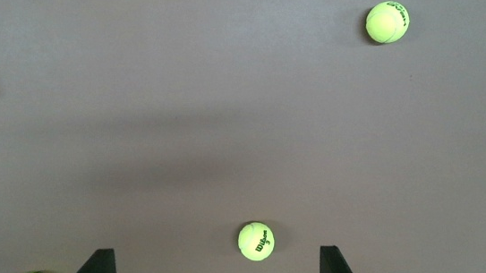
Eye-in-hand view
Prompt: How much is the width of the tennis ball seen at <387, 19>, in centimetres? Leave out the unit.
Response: 6.6

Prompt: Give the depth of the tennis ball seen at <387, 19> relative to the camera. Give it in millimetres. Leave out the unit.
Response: 553

